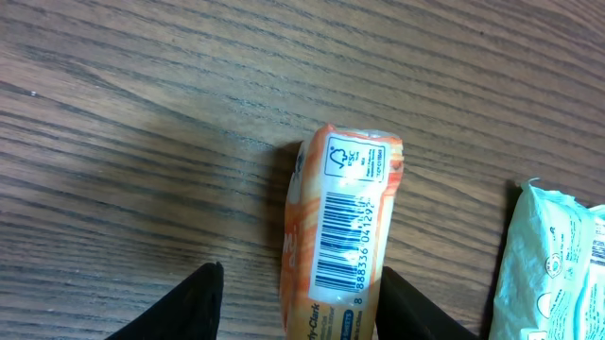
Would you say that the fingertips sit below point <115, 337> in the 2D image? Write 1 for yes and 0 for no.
0.

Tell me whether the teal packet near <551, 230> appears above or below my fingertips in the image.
In the image, the teal packet near <551, 230> is above the fingertips.

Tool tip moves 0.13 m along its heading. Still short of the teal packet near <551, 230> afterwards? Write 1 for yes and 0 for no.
0

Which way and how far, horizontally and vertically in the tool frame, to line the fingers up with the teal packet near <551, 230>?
It's 12.8 cm to the right and 2.2 cm down.

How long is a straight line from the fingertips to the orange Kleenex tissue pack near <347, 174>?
3.8 cm, roughly.

